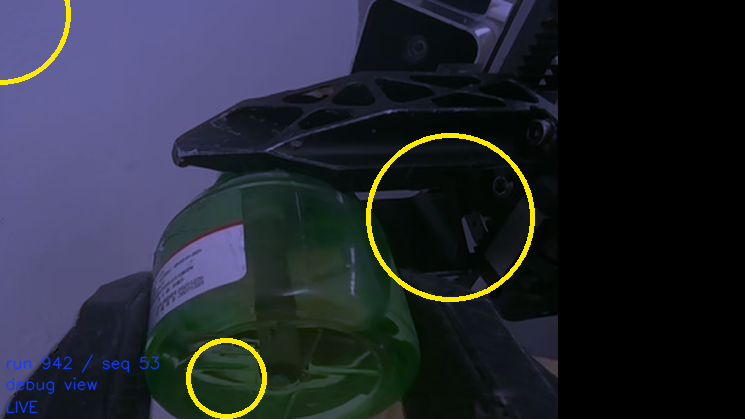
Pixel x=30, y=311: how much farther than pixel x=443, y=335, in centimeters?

19 cm

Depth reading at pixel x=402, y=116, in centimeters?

9 cm

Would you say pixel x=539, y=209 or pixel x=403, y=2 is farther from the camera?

pixel x=403, y=2

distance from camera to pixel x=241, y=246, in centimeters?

8 cm

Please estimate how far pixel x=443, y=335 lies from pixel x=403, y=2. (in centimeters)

10 cm

